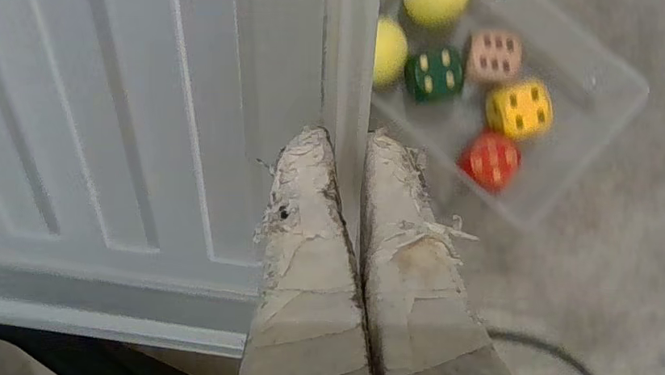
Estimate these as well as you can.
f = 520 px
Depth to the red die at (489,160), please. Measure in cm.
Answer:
Maybe 51.6 centimetres.
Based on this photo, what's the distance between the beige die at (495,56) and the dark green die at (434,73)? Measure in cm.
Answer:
roughly 6.1 centimetres
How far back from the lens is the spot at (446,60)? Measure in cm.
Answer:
About 50.8 centimetres from the camera.
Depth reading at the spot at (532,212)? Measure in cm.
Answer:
Looks like 51.4 centimetres.
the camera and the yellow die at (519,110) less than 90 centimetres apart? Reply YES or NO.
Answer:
YES
